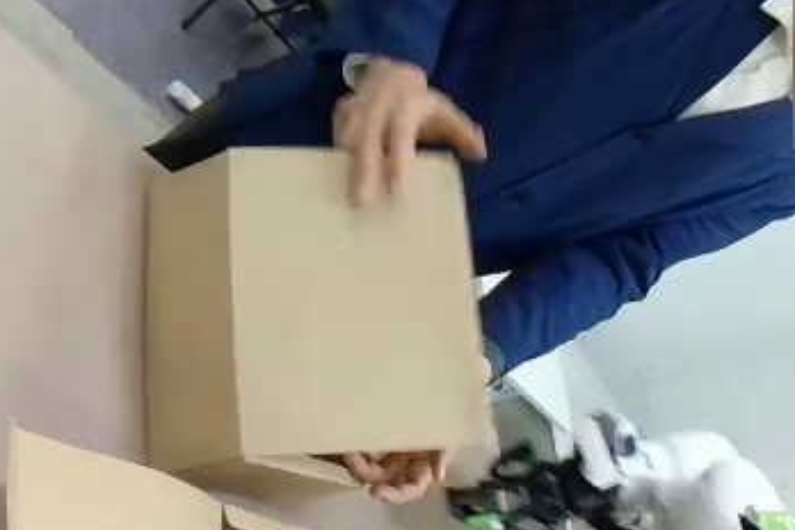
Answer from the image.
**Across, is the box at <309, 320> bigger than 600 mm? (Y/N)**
N

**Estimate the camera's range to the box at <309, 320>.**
626 mm

